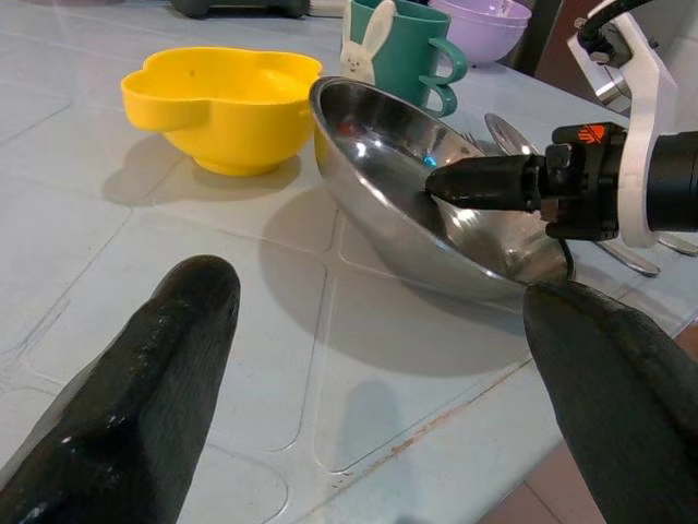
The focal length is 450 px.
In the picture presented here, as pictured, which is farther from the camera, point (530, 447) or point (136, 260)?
point (136, 260)

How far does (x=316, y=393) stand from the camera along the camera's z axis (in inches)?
6.58

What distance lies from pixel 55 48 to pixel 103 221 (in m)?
0.316

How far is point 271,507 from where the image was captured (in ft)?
0.436

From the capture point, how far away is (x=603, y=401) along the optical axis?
0.231ft

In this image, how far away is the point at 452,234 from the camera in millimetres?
267

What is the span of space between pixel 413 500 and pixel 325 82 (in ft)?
0.680

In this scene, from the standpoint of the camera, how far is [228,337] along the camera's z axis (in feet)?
0.299

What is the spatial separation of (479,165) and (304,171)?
0.109 metres

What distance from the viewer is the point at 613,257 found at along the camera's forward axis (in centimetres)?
27.4

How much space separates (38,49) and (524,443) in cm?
51.8

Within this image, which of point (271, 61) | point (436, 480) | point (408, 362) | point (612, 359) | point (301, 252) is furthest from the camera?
point (271, 61)

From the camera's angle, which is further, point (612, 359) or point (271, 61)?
point (271, 61)

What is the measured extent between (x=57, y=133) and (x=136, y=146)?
55 mm

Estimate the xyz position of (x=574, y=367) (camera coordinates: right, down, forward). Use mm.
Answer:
(40, 19, 79)

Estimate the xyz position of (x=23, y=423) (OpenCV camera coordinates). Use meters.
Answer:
(-0.104, 0.052, 0.140)

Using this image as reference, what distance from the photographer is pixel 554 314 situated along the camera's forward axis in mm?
86

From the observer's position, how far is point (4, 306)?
176 mm

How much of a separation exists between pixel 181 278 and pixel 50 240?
17.2 centimetres

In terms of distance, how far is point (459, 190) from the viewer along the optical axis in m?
0.250

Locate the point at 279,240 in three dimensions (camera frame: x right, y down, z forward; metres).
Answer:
(-0.038, -0.011, 0.235)

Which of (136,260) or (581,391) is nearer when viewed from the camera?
(581,391)

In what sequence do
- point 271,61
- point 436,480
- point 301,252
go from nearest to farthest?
point 436,480
point 301,252
point 271,61
